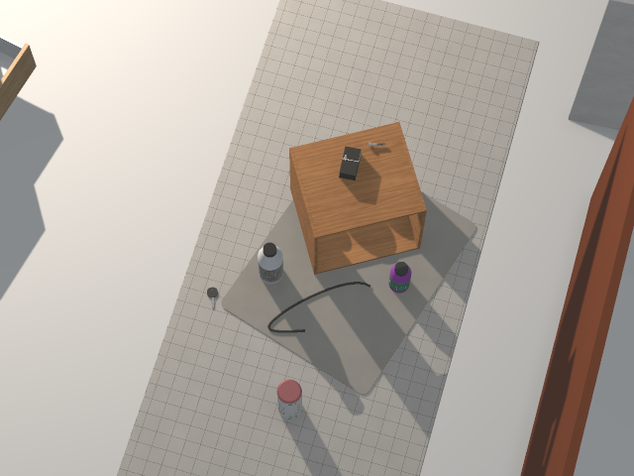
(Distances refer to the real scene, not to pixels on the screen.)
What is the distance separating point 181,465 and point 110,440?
0.903 meters

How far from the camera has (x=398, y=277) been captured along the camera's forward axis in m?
3.632

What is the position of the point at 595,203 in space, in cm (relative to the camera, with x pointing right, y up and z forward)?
(73.7, 9.0, 438.9)

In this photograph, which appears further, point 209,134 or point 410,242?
point 209,134

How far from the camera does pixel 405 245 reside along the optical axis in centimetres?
374.0

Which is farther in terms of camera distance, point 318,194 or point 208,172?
point 208,172

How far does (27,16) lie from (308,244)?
5.278 ft

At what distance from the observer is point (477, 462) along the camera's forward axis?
4.416 meters

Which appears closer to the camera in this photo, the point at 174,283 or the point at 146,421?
the point at 146,421

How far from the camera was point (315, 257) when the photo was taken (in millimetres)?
3617

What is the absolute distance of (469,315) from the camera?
4561 mm

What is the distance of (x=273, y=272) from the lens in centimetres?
364.2

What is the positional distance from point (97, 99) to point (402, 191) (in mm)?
1519

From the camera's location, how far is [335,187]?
3.544m

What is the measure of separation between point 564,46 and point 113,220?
1406 mm

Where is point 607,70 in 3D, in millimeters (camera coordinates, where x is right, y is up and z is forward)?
(779, 447, 4448)

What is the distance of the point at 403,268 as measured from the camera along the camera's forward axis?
11.882 ft
